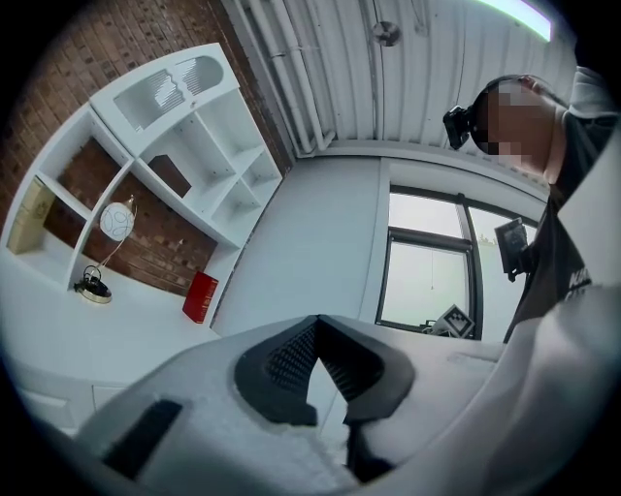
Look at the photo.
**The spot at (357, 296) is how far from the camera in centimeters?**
Approximately 88.2 centimetres

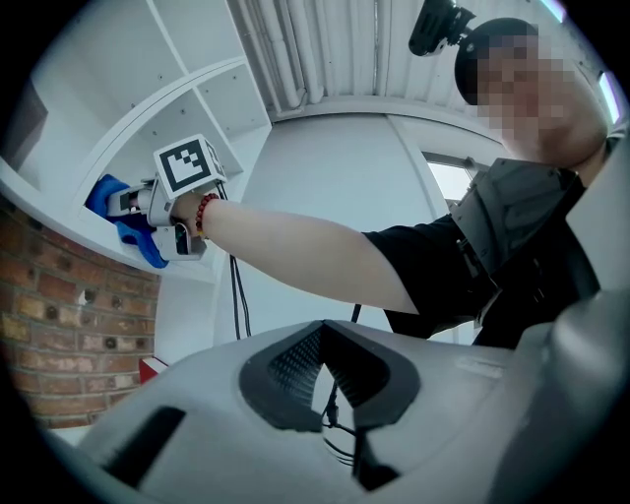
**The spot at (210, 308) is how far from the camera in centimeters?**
Approximately 27.5 centimetres

